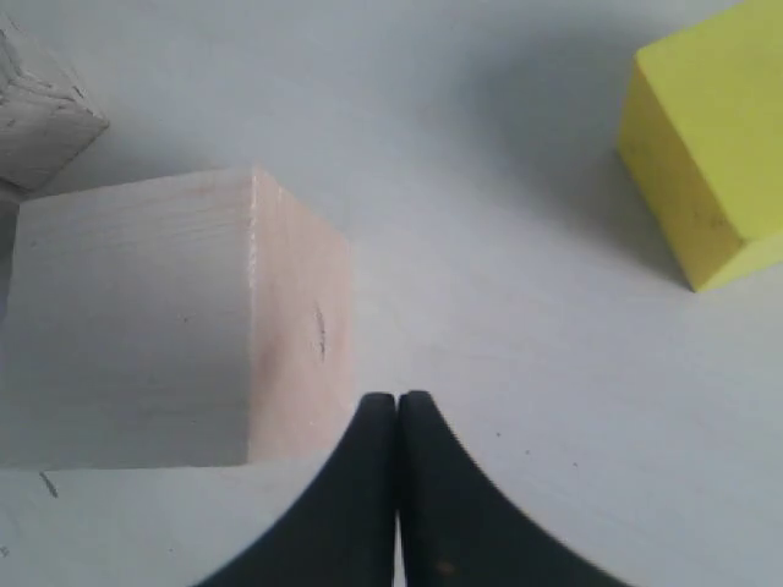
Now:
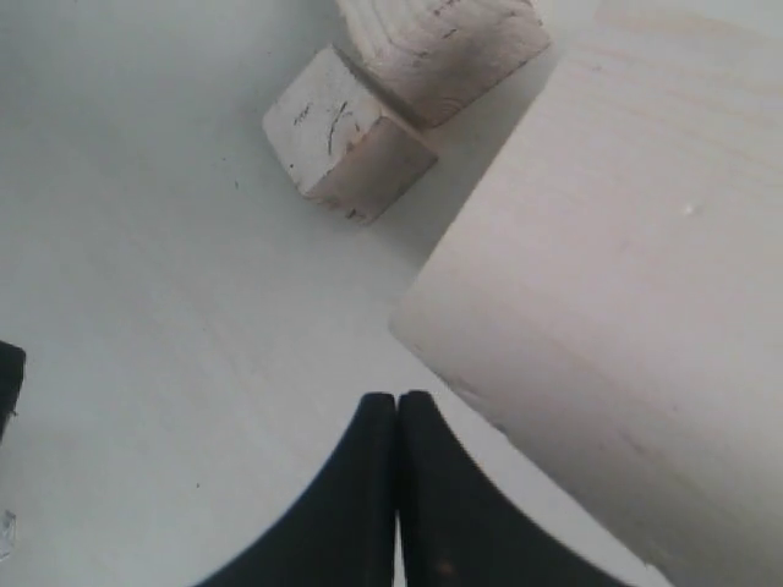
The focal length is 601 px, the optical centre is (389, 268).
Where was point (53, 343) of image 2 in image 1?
out of view
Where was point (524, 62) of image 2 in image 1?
[92, 139]
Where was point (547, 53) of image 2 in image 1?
[109, 131]
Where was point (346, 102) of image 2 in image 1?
out of view
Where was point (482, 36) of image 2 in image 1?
[42, 123]
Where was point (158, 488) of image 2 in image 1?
out of view
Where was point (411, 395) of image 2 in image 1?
on the gripper
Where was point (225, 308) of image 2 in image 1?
out of view
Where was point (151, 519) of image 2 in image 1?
out of view
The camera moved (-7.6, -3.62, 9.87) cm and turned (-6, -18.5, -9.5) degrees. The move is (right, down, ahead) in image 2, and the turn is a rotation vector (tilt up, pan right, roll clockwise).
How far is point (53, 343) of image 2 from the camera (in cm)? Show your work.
In image 1: out of view, so can't triangulate
Estimated depth: about 32.8 cm
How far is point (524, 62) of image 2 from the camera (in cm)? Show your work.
In image 1: (92, 139)
Lens distortion: small
Without the rotation = (92, 139) rotated by (6, 18.5, 9.5) degrees = (329, 57)
Parallax in x = 329 - 524 = -195 px
Pixels from centre = 329 - 389 = -60 px
Depth = (focal length * move right - pixels from centre * move ahead) / parallax = (601 * (-7.6) - (-60) * 9.87) / (-195) = (-4567.6 - (-592.2)) / (-195) = -3975.4 / (-195) = 20.4 cm
